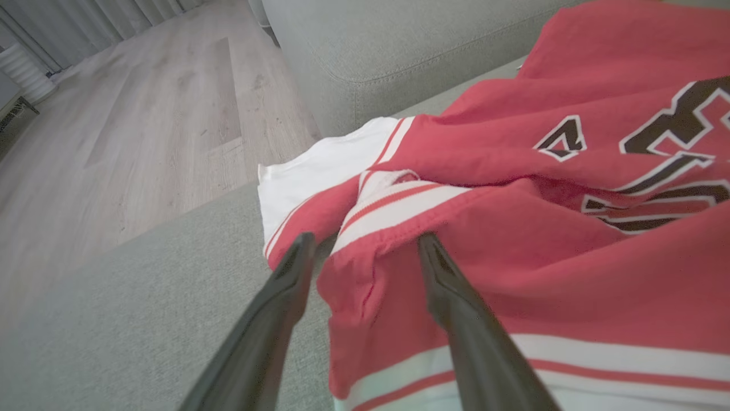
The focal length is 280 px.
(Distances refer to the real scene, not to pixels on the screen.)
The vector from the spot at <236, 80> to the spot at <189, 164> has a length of 54.6 centimetres.
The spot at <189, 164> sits 94.6 centimetres from the camera.
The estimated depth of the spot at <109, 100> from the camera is 152.4 centimetres.
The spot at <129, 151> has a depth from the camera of 111.0 centimetres.
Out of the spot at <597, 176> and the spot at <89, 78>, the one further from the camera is the spot at <89, 78>.
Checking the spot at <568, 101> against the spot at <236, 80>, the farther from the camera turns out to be the spot at <236, 80>.
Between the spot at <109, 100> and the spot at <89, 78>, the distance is 79.5 centimetres.
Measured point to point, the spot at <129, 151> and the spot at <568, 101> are 145.6 centimetres apart.
